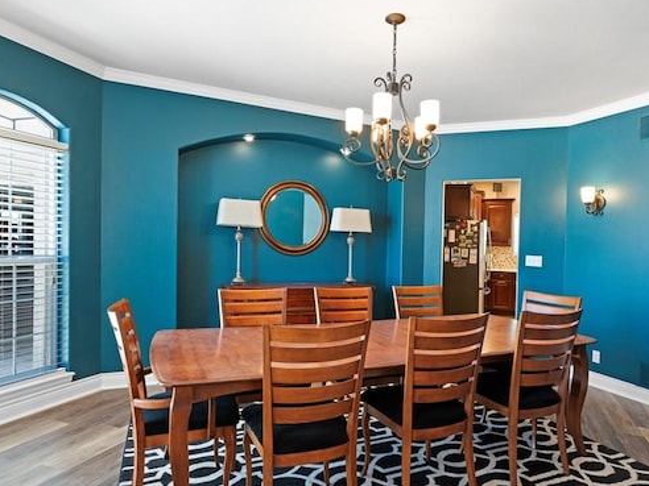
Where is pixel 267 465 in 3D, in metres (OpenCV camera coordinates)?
(-0.24, 0.94, 2.00)

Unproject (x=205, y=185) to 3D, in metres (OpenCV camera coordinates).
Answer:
(-1.16, -0.57, 4.68)

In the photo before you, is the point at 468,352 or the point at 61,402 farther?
the point at 61,402

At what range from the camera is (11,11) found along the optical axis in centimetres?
304

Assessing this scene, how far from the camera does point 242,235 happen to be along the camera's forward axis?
4744 mm

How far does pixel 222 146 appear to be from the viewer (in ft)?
15.6

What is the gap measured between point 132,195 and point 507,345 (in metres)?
3.21

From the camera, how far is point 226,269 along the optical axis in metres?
4.79

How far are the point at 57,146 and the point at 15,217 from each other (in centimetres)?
62

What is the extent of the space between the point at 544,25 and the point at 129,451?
3610 millimetres

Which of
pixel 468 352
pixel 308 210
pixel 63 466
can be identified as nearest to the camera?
pixel 468 352

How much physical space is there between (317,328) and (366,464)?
1.27 meters

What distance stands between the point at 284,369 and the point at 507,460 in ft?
5.82

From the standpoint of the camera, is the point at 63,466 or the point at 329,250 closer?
the point at 63,466

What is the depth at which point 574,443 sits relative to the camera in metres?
2.94

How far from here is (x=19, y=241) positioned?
11.4 ft

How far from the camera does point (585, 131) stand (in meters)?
4.58

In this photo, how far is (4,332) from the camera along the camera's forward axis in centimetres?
338

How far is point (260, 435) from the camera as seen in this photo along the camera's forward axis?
7.07ft

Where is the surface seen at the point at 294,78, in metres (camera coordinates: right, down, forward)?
(-0.25, -1.40, 4.00)

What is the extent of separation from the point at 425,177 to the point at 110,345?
3.60 meters

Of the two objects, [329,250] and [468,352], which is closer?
[468,352]

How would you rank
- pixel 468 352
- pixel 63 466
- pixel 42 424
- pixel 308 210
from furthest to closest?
pixel 308 210 > pixel 42 424 > pixel 63 466 > pixel 468 352
